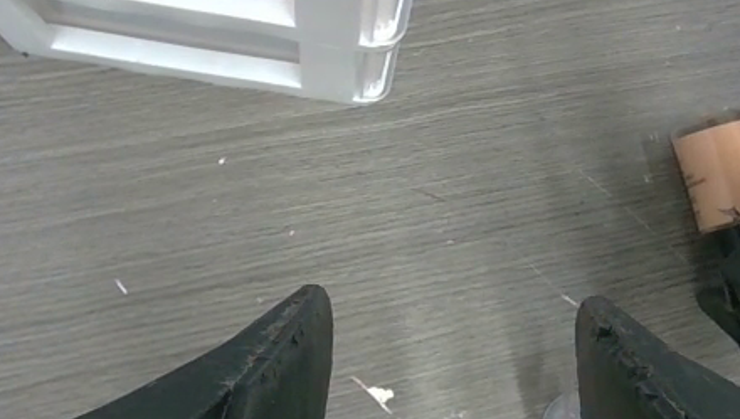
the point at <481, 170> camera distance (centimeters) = 35
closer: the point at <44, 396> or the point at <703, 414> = point at <703, 414>
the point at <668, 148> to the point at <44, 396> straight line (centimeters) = 31
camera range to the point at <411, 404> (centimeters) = 33
